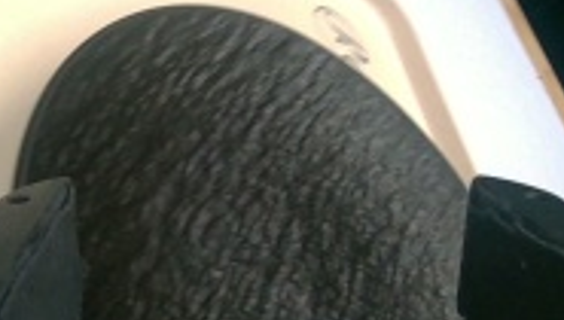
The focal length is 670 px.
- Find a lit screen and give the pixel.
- I don't see the lit screen anywhere in the frame.
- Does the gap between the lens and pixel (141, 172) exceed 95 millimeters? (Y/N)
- Y
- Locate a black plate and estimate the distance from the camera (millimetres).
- (288, 275), 211 millimeters
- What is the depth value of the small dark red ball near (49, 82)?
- I can't tell, because I don't see any small dark red ball.
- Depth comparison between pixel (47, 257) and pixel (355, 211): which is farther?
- pixel (355, 211)
